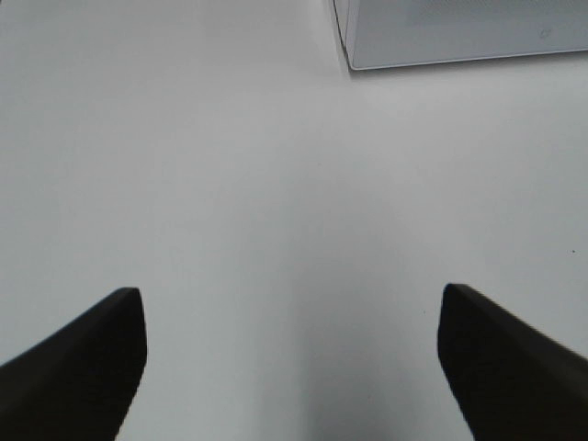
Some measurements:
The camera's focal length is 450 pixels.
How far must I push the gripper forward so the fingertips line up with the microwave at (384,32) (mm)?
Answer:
291mm
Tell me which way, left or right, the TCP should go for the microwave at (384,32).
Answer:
right
